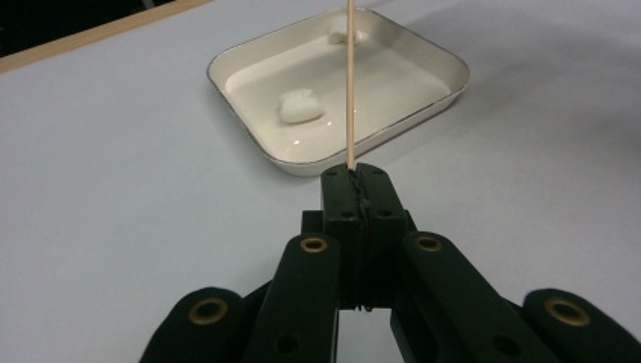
Prompt: Say which is nearer to the lens: the spot at x=637, y=144 or the spot at x=24, y=67.
Response: The spot at x=637, y=144

Prompt: How far is the spot at x=24, y=67 to the spot at x=239, y=118 (inches)? Roughly is fine.
Response: 11 in

Prompt: If I'm looking through this camera, how far away is the spot at x=393, y=58 (inches)? Roughly is fine.
Response: 10 in

Prompt: I need to know which of the spot at x=18, y=117 and the spot at x=239, y=118 is farther from the camera.
Response: The spot at x=18, y=117

Prompt: does the camera sit more than 20 in from the spot at x=588, y=74
Response: No

Prompt: What is the distance between the camera and the spot at x=401, y=23 (inches)? Roughly is fine.
Response: 12 in

